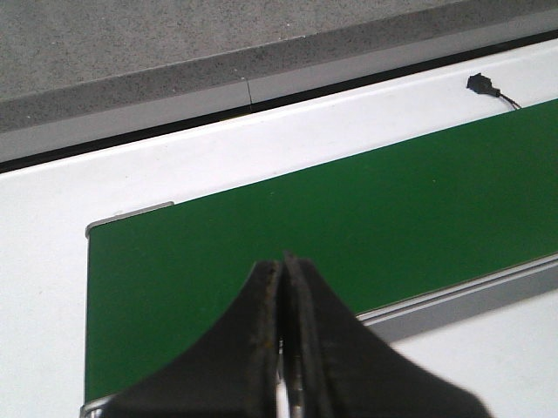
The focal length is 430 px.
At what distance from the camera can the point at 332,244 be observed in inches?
13.50

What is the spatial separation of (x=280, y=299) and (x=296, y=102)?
0.497 m

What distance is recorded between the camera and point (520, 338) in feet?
1.125

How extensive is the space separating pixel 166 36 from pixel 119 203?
0.215 meters

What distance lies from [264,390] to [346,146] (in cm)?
46.4

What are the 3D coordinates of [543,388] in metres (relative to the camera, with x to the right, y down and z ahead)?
(0.195, 0.147, 0.317)

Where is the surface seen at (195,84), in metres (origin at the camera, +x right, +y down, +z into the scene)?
(-0.102, -0.127, 0.519)

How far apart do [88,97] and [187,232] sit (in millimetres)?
240

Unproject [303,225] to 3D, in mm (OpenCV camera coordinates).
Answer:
(20, 30, 358)

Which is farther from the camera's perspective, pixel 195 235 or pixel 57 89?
pixel 57 89

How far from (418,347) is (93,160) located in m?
0.427

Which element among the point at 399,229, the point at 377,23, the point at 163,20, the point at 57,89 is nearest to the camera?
the point at 399,229

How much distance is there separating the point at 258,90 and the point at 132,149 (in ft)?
0.586

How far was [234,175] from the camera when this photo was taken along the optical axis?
0.499 metres

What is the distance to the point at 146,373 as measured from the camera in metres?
0.293

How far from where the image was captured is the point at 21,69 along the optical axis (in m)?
0.511

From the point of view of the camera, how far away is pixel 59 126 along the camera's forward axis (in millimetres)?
520

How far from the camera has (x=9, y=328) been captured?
39.6 cm

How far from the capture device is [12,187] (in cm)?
52.1

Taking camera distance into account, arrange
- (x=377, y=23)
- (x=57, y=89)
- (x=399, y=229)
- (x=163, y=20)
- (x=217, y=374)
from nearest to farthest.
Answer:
(x=217, y=374)
(x=399, y=229)
(x=57, y=89)
(x=377, y=23)
(x=163, y=20)

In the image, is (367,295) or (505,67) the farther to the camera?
(505,67)

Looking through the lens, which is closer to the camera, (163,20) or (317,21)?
(317,21)

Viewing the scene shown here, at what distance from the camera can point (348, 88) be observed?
0.587m
